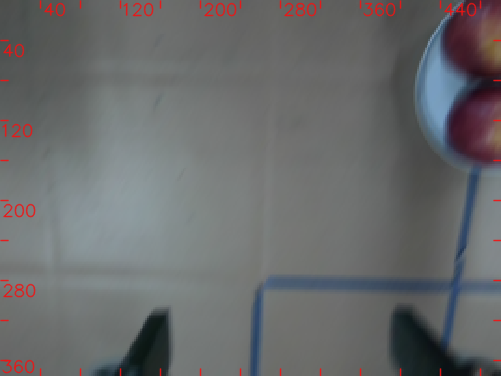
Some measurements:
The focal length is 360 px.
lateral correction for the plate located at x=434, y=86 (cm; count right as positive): 17.7
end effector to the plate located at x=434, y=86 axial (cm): 23.1
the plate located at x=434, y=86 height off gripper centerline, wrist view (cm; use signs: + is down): -14.4
